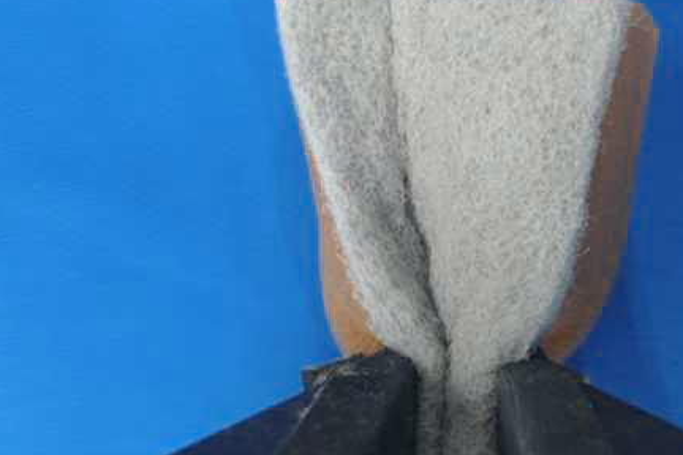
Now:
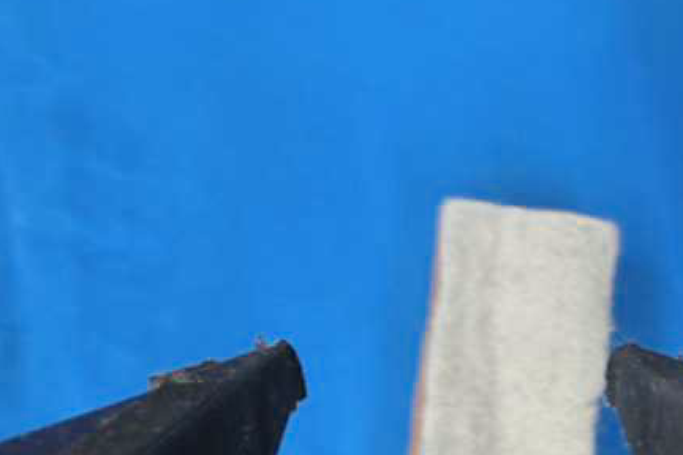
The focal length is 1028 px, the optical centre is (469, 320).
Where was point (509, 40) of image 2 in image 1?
out of view
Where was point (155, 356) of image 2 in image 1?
out of view
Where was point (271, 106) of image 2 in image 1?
out of view
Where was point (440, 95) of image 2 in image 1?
out of view
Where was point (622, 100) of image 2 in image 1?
out of view
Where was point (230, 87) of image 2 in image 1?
out of view
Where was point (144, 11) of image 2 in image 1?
out of view
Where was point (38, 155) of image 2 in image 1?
out of view
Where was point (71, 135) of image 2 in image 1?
out of view
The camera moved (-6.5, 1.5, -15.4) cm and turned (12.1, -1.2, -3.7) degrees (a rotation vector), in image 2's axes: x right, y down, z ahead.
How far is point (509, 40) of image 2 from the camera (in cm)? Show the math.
Match in image 1: out of view, so can't triangulate
Depth ~ 37.5 cm
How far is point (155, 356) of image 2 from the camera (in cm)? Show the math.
Match in image 1: out of view, so can't triangulate
Depth ~ 33.8 cm
